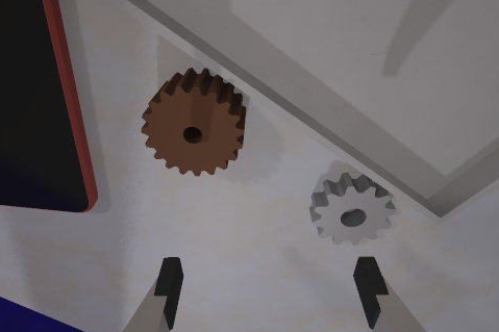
Along where the gripper points, the separation between its tips and the gear at x=199, y=115 is 3.5 centimeters.
Straight-line range from the fingertips to the gear at x=354, y=219: 7.4 centimeters.
In this image, the gear at x=199, y=115 sits on the gripper's left.
Point x=79, y=28 lies to the gripper's left.
The camera is separated from point x=79, y=28 by 12.1 centimeters.
Measured at the fingertips, my distance to point x=175, y=24 is 9.6 centimeters.
